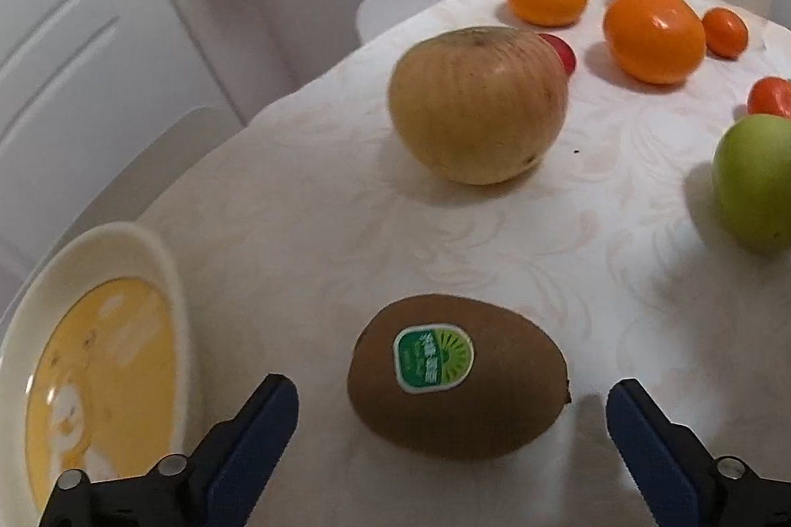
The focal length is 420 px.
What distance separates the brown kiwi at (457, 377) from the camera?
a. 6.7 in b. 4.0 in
b.
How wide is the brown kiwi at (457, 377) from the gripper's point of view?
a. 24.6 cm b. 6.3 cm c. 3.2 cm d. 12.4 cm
b.
